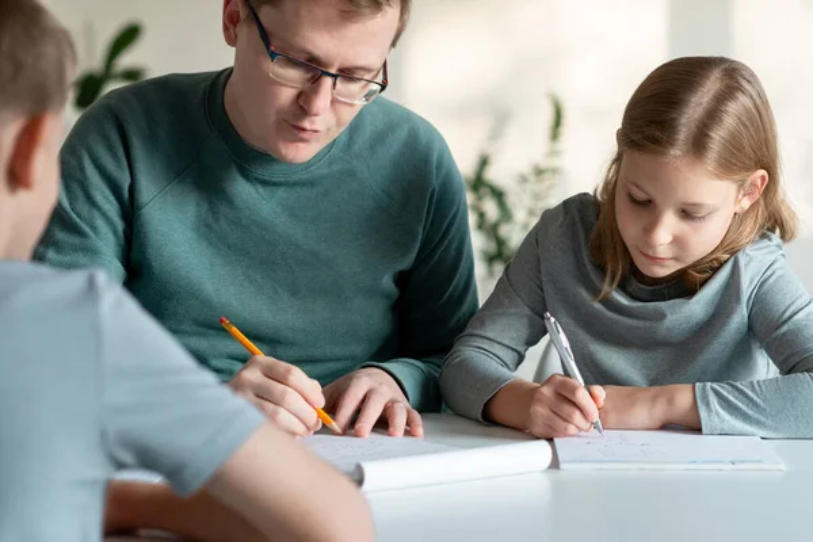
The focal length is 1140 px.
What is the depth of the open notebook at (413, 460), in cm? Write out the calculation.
Edge pixels: (314, 452), (552, 452)
Real size ≈ 26.8 cm
Size in pixels = 552 - 314 = 238 px
Distance from the camera = focal length · real size / size in pixels = 1140 · 26.8 / 238 = 128.4 cm
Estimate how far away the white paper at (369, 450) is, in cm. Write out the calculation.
Edge pixels: (309, 448), (456, 448)
Real size ≈ 17.8 cm
Size in pixels = 456 - 309 = 147 px
Distance from the camera = focal length · real size / size in pixels = 1140 · 17.8 / 147 = 138.0 cm
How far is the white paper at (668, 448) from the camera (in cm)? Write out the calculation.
Edge pixels: (555, 449), (775, 451)
Real size ≈ 26.7 cm
Size in pixels = √((775 - 555)² + (451 - 449)²) = 220 px
Distance from the camera = focal length · real size / size in pixels = 1140 · 26.7 / 220 = 138.4 cm
